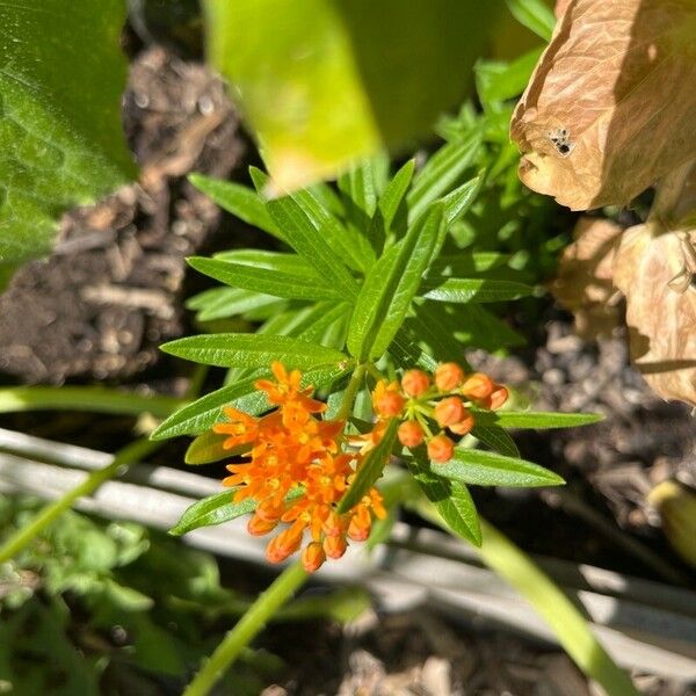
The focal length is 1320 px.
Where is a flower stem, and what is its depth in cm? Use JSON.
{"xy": [350, 393], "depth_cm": 39.8}
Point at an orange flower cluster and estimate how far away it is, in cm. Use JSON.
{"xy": [296, 473], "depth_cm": 36.8}
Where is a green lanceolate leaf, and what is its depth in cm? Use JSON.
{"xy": [238, 399], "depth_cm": 41.5}
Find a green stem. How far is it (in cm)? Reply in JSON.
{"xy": [555, 611], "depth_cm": 49.4}
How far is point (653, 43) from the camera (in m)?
0.373
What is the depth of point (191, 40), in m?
0.667
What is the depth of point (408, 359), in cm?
43.0
